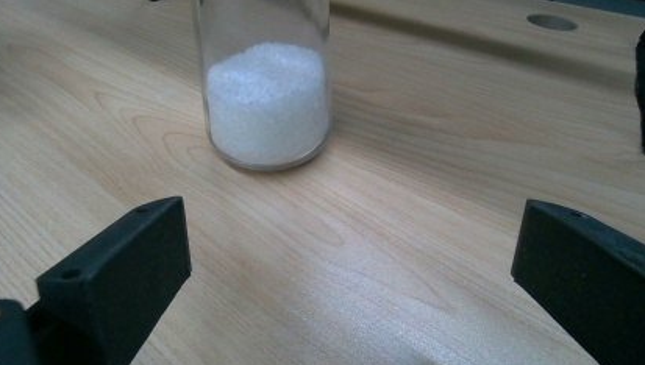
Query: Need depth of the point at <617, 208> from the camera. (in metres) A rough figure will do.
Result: Around 0.14 metres.
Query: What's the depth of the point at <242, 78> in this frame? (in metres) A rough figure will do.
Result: Close to 0.12 metres.
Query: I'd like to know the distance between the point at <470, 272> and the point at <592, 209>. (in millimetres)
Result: Looks like 67 millimetres.
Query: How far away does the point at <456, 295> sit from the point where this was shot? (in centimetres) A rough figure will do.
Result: That's 11 centimetres.
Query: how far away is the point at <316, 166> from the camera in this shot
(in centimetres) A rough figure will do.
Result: Looks like 15 centimetres.
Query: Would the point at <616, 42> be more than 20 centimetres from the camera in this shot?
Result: yes
